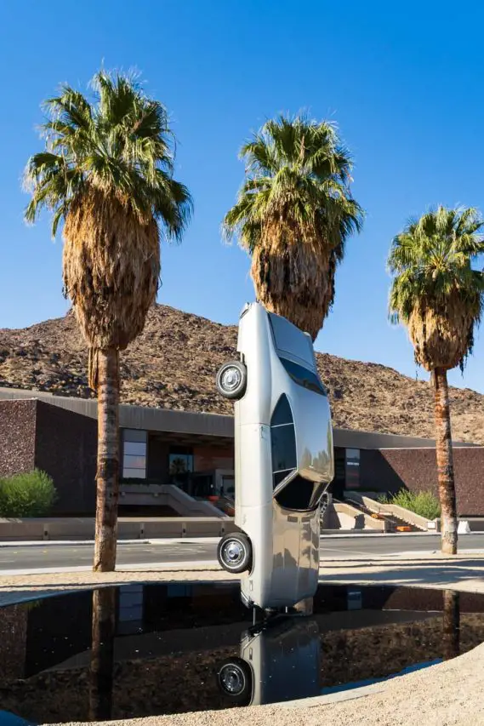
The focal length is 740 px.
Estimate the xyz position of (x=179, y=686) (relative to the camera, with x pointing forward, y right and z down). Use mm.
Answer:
(6633, -567, 2911)

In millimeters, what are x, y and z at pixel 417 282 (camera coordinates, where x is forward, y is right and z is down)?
(22703, 5402, -2465)

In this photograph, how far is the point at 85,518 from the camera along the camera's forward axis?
33.2 metres

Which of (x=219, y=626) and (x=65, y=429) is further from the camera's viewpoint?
(x=65, y=429)

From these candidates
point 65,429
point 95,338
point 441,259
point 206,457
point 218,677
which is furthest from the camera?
point 206,457

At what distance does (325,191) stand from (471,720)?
15.1 metres

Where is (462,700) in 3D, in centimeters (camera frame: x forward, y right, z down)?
(632, 189, 290)

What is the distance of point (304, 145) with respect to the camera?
1916 centimetres

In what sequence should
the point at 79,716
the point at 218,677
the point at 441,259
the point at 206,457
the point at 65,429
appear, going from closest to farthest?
the point at 79,716
the point at 218,677
the point at 441,259
the point at 65,429
the point at 206,457

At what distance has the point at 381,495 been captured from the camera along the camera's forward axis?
58.0m

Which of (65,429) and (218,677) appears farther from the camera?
(65,429)

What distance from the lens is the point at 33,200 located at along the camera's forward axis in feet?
56.6

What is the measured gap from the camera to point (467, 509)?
56.2 meters

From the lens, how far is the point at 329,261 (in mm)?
19375

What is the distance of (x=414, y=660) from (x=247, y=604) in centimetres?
271

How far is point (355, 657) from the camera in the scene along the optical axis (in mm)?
8031

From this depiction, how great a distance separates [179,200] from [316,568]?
1032 cm

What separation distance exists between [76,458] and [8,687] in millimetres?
35462

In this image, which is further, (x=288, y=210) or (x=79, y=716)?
(x=288, y=210)

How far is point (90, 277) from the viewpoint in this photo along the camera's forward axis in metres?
16.6

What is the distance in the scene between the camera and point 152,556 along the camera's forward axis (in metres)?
23.0

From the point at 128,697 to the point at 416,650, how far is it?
3.69 m

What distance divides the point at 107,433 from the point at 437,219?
13022 millimetres
